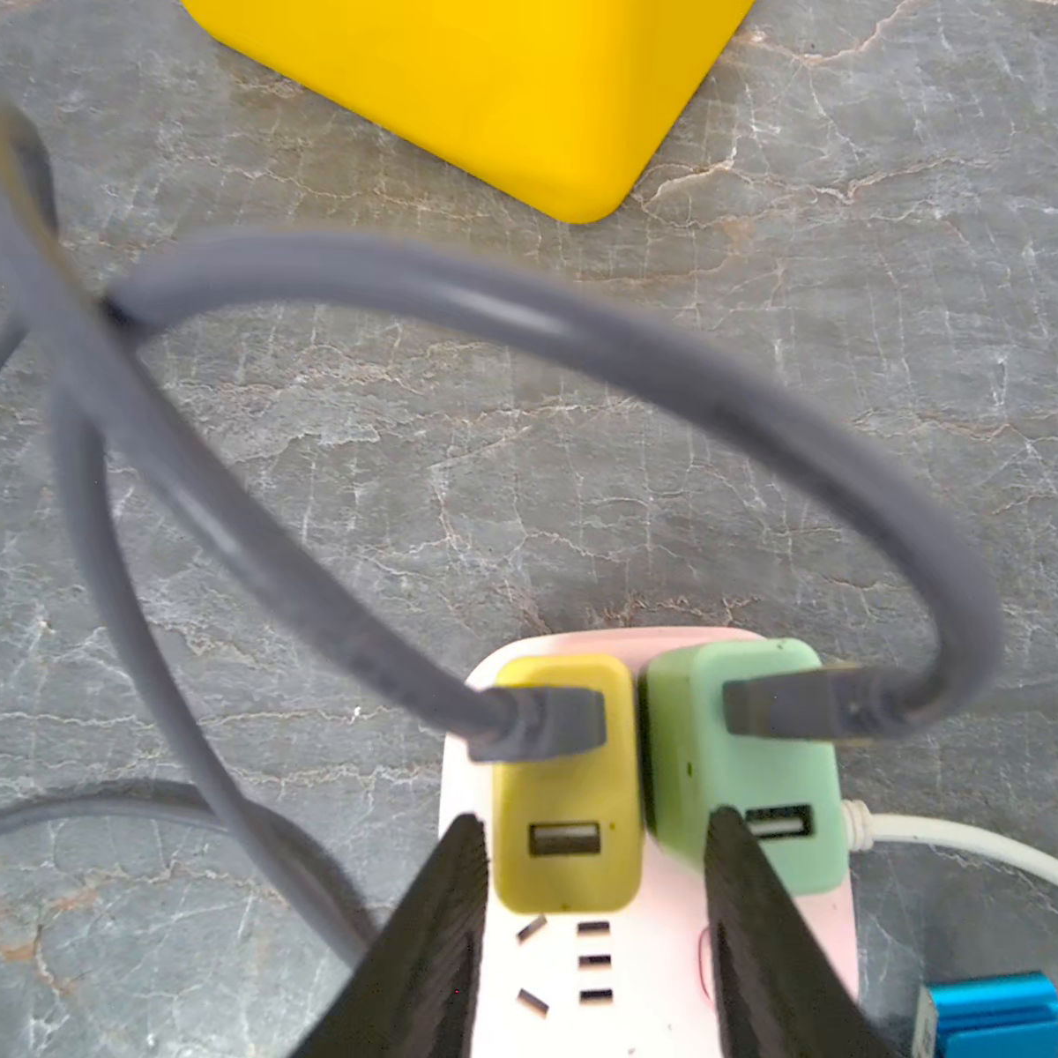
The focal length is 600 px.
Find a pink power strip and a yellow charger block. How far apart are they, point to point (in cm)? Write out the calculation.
Pink power strip: pixel (593, 986), depth ≈ 13.0 cm
Yellow charger block: pixel (569, 865), depth ≈ 10.0 cm
Difference in the image plane ≈ 4.2 cm
Depth difference = 13.0 - 10.0 = 3.0 cm
Straight-line distance = √(difference in the image plane² + depth difference²) = √(4.2² + 3.0²) = 5.2 cm
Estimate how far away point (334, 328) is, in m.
0.22
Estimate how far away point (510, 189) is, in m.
0.22
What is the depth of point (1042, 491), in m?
0.20
